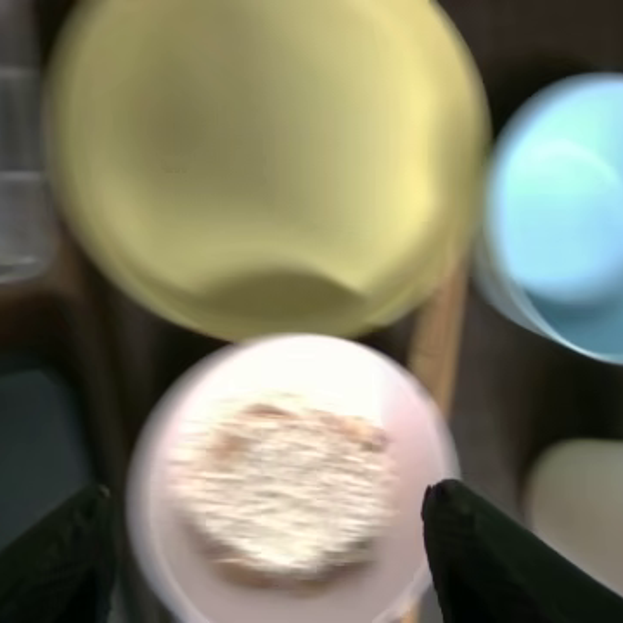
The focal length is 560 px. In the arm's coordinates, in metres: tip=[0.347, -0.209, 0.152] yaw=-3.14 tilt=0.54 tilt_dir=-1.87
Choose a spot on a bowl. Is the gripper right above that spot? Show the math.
Bowl: at (613, 253)
Spot straight below the gripper: (204, 413)
Offset right in the image ≈ 0.198 m
Offset up in the image ≈ 0.075 m
Image right, in the arm's axes = (cos(yaw), sin(yaw)) = (cos(-3.14), sin(-3.14)) = (-1.000, -0.002)
Image up, in the arm's axes = (-sin(yaw), cos(yaw)) = (0.002, -1.000)
Move = offset right · image right + offset up · image up = 0.198 · (-1.000, -0.002) + 0.075 · (0.002, -1.000) = (-0.198, -0.075) m
Goal = tip + move = (0.347, -0.209) + (-0.198, -0.075) = (0.149, -0.284) m
Length of the move = √((-0.198)² + (-0.075)²) = 0.212 m
Lined up (within 0.02 m)? 0.212 ≥ 0.02, so no
